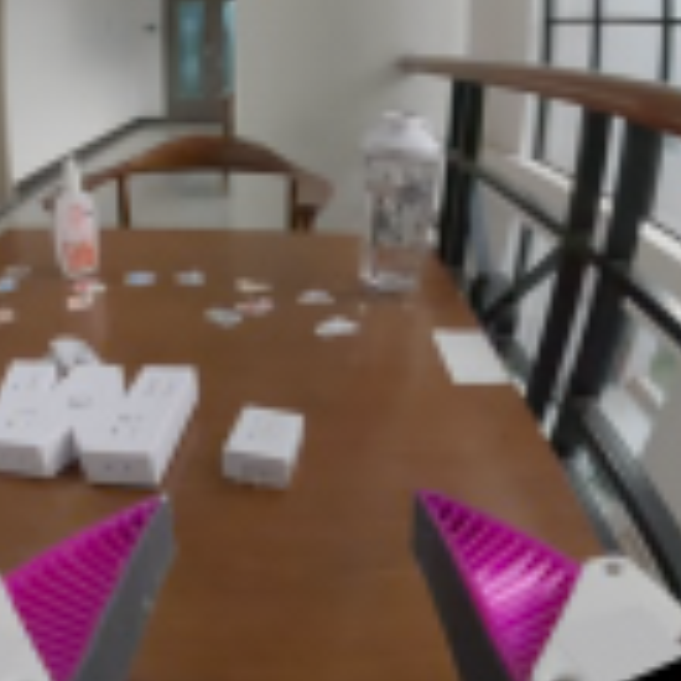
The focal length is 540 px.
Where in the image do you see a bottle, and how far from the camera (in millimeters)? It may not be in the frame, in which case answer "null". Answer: (77, 225), 588 mm
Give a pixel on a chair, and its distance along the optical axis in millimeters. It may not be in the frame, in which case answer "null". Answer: (207, 157), 1270 mm
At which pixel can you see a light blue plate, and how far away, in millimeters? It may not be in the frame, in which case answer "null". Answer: null
